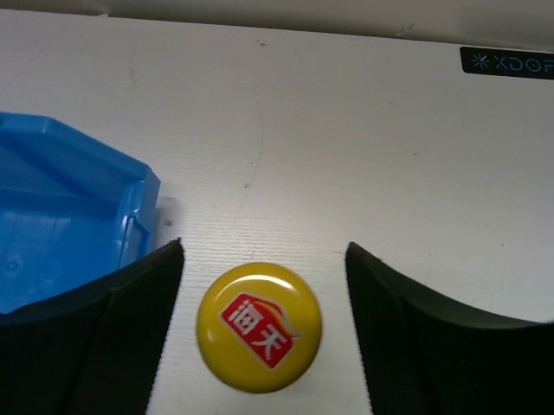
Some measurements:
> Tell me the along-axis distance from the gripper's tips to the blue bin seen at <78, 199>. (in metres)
~0.105 metres.
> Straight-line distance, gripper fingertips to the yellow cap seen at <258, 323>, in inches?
~2.6 inches.
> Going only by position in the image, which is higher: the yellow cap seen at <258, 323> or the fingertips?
The fingertips.
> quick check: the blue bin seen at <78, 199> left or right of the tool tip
Left.
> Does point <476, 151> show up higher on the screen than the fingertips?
Yes.
